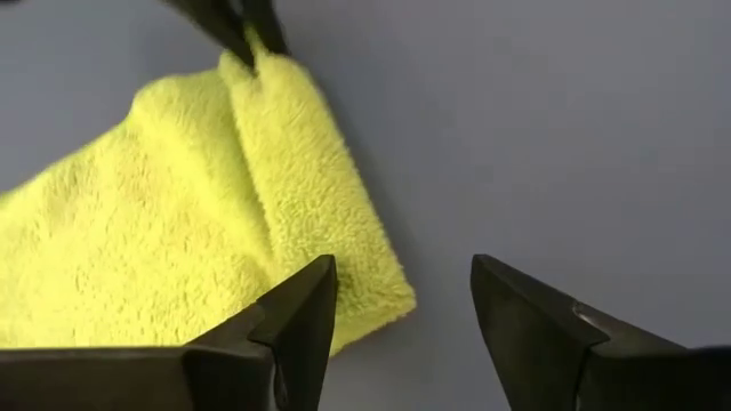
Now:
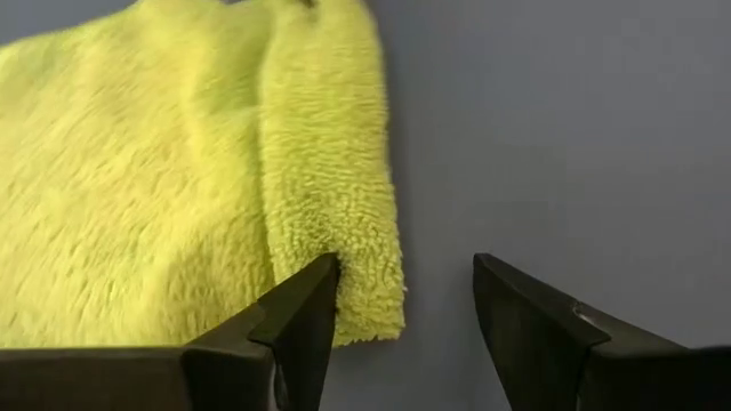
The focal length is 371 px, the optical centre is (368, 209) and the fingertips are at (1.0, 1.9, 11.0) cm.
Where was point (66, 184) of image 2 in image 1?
[118, 265]
